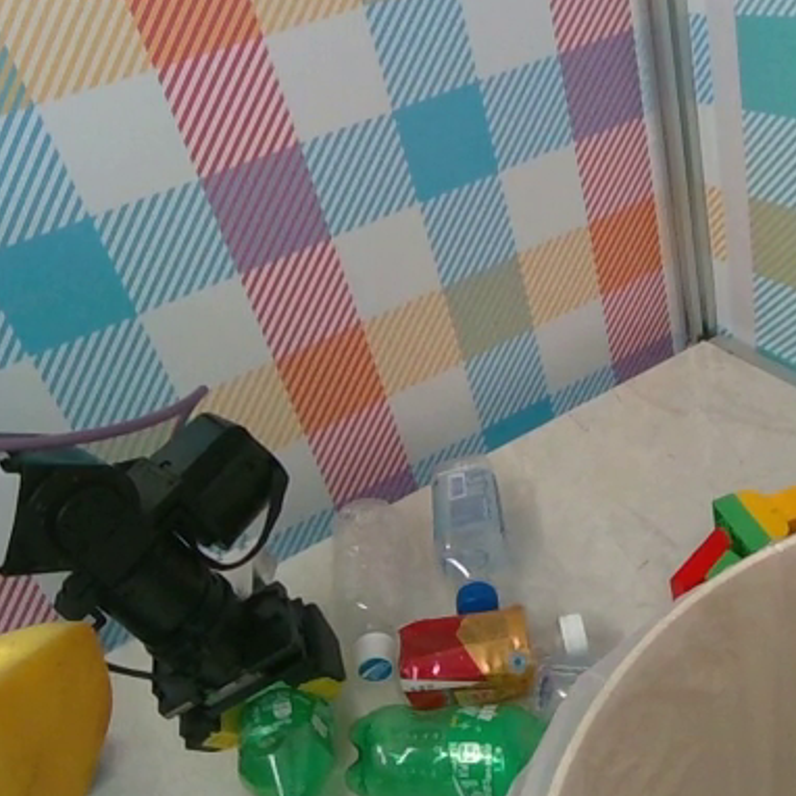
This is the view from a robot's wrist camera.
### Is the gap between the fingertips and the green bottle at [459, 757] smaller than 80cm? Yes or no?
Yes

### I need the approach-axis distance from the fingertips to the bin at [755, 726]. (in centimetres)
12.5cm

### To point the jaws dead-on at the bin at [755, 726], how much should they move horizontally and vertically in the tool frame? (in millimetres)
85mm to the right / 163mm down

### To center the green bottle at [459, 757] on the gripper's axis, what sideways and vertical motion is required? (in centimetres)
2.6cm to the left / 35.6cm down

